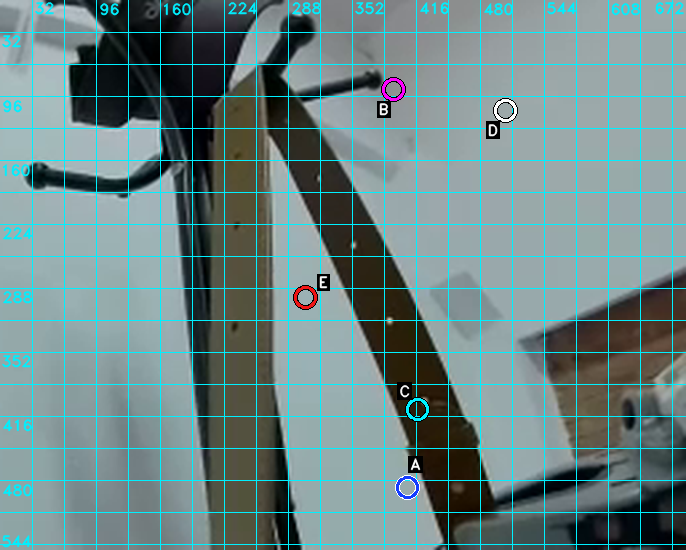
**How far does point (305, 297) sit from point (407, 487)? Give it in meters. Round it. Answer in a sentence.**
The straight-line distance between point (407, 487) and point (305, 297) is 0.5 m.

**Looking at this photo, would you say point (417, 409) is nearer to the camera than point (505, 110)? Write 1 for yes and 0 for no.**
1

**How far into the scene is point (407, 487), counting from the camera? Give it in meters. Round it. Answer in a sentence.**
The depth of point (407, 487) is 0.8 m.

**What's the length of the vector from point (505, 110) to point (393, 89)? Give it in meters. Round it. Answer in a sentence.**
Point (505, 110) and point (393, 89) are 0.6 m apart.

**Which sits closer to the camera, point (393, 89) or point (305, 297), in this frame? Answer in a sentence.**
In the comparison between point (393, 89) and point (305, 297), the closer to the camera is point (305, 297).

